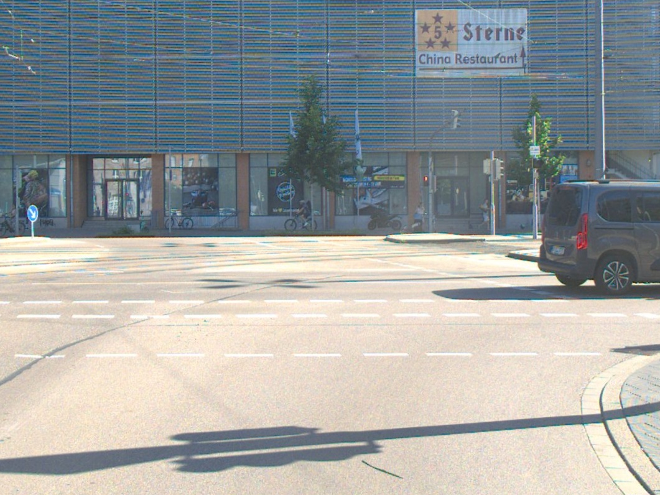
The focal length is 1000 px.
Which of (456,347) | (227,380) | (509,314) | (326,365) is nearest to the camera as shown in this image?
(227,380)

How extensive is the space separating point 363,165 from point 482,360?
45.4 m

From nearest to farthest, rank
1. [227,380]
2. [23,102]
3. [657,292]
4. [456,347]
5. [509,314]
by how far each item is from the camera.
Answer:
[227,380] < [456,347] < [509,314] < [657,292] < [23,102]

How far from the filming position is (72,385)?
8297mm

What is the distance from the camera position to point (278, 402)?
25.4 ft

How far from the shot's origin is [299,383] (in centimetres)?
864

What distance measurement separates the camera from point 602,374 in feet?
30.6

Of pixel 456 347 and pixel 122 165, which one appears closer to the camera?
pixel 456 347

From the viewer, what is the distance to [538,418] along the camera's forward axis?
7.49m

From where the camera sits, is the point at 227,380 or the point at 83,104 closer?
the point at 227,380

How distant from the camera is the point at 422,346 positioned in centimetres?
1082

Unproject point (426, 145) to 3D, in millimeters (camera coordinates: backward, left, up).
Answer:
(-62489, -5973, 6037)

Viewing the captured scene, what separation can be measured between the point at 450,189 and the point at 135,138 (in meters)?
20.4

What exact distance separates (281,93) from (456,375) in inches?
2129

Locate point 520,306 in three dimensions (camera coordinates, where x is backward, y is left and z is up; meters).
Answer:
(-14.65, -2.74, -0.80)

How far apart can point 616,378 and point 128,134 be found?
182ft

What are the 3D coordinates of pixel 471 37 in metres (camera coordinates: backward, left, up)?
(-62.17, -8.75, 12.45)

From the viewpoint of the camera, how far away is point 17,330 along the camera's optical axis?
11382mm

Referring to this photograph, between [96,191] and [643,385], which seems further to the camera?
[96,191]

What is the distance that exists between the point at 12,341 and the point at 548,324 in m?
6.40

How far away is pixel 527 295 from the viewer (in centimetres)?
1607

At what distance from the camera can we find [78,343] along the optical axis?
10.6 meters

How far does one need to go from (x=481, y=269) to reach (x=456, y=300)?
626cm
